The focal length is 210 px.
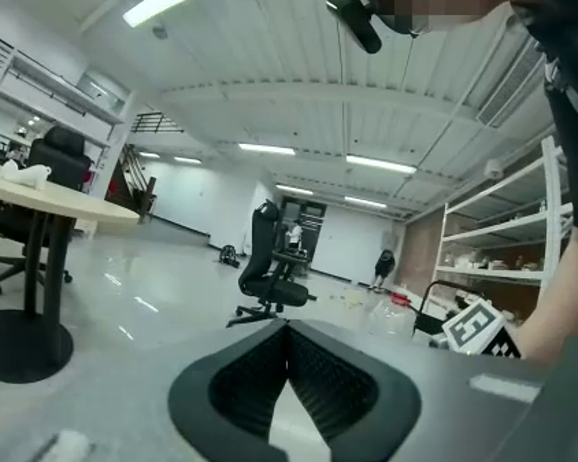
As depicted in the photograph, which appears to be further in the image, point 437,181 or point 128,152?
point 128,152

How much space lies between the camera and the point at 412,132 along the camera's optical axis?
2.684 meters

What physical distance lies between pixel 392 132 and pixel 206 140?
409.9cm

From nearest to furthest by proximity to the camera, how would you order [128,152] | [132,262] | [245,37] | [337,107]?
1. [245,37]
2. [132,262]
3. [337,107]
4. [128,152]

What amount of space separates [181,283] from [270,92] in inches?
107.55

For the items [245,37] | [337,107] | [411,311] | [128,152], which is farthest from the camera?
[128,152]

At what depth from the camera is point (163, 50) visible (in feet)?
6.637

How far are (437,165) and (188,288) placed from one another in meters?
4.467

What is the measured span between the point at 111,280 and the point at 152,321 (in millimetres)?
758

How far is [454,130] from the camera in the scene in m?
2.280

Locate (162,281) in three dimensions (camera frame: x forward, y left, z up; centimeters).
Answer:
(207.5, 141.3, -58.2)

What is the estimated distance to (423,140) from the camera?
2.767m

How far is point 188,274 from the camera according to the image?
265.6 cm

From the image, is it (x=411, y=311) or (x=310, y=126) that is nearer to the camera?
(x=411, y=311)

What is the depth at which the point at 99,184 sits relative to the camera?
246.1 cm

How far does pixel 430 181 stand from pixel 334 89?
2879mm

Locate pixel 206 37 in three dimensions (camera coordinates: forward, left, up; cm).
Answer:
(180.5, 98.3, 231.9)

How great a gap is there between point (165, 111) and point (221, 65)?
183.7 cm

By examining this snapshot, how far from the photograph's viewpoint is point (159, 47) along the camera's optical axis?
6.462ft

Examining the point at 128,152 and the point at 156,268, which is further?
the point at 128,152

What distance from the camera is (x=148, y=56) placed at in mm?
2163

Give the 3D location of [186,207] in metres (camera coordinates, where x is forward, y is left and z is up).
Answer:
(5.263, 2.781, 0.623)

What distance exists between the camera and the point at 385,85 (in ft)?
6.624
